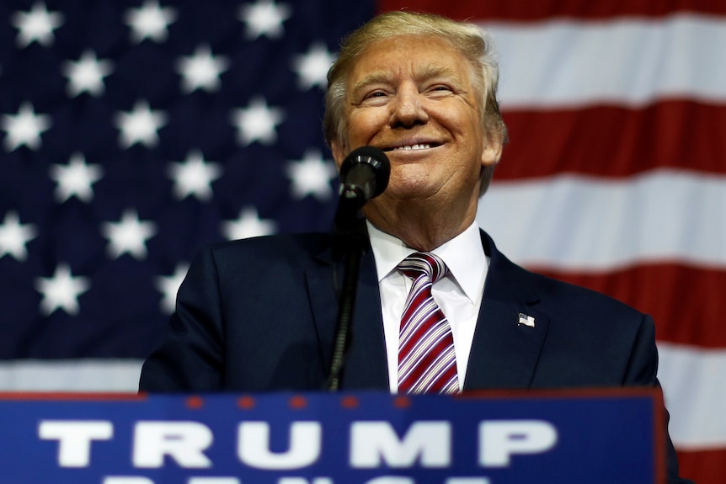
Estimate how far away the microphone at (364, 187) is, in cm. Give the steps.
Edges: (365, 146), (355, 229)
Real size parallel to the image plane ≈ 9.1 cm
Size in the image = √((365 − 355)² + (229 − 146)²) = 84 px
Focal length ≈ 4920 px
Distance from the camera = focal length × real size / size in the image = 4920 × 9.1 / 84 = 533.0 cm
